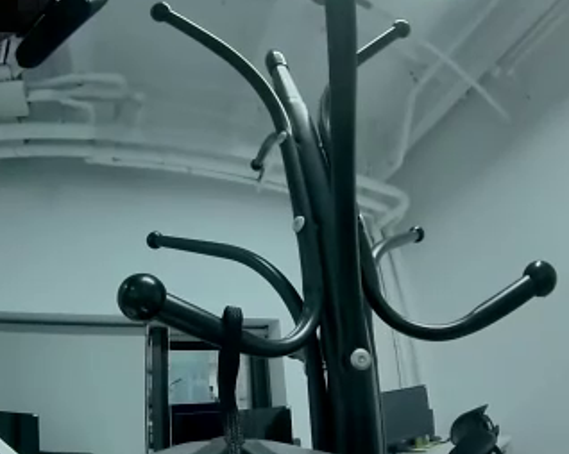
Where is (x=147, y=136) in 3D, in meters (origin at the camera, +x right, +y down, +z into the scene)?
(-0.900, -0.659, 1.723)

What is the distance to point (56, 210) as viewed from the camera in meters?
1.577

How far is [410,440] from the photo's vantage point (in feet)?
5.281

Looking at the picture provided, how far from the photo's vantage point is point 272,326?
1846 millimetres

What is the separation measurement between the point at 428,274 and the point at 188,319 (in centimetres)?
277.8

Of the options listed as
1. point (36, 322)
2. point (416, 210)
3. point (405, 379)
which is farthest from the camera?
point (416, 210)

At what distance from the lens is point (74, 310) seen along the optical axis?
1288mm

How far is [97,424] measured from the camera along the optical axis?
1.071 metres

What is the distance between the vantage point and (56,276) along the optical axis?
1.345 metres

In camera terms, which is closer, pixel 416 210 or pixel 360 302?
pixel 360 302

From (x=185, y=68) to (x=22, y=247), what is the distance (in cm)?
181.7

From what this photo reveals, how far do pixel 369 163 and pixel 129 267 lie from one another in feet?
8.555

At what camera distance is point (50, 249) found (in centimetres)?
141.8

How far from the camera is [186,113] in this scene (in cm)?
224.9

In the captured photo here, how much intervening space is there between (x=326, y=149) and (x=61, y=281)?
1.847 m

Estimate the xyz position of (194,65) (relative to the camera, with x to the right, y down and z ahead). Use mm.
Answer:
(-658, -1324, 2027)

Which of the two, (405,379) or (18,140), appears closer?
(18,140)

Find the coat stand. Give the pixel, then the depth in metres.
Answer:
(335, 168), 0.165 metres
